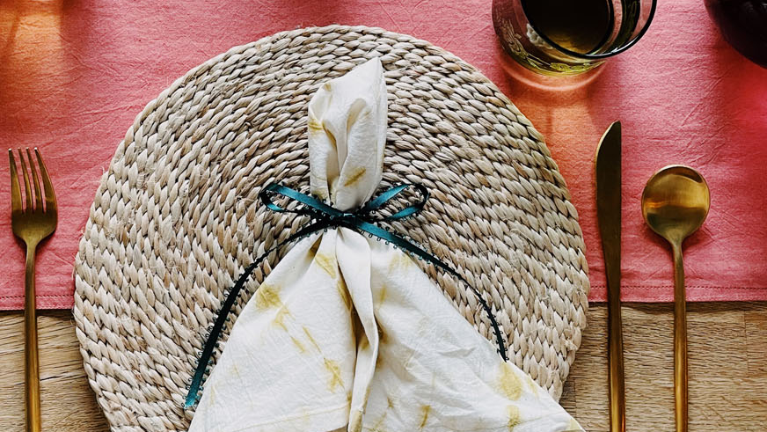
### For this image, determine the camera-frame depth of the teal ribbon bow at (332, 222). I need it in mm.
689mm

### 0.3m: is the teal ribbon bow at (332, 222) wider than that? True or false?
false

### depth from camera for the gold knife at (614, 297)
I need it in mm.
717mm

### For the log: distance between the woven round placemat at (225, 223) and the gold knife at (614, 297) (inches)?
8.8in

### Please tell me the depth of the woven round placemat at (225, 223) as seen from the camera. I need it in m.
0.708m

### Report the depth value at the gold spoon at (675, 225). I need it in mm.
726mm

